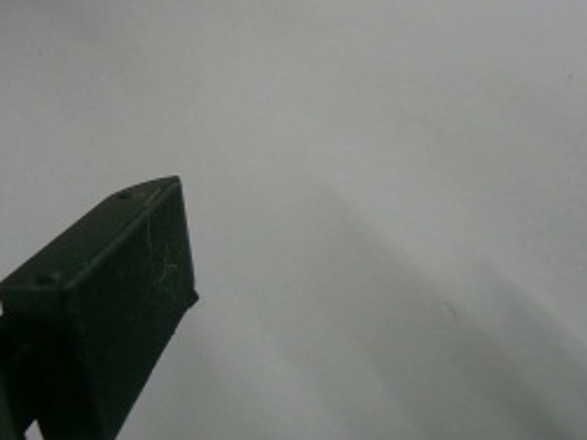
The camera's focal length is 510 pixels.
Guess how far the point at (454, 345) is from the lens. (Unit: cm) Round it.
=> 12 centimetres from the camera.
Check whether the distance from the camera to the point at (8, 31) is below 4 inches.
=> No.
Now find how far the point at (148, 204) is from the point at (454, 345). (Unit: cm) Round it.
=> roughly 8 centimetres
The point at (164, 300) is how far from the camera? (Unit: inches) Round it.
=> It's roughly 4 inches from the lens.
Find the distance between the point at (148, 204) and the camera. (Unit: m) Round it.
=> The depth is 0.09 metres.
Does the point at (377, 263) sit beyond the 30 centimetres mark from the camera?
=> No.
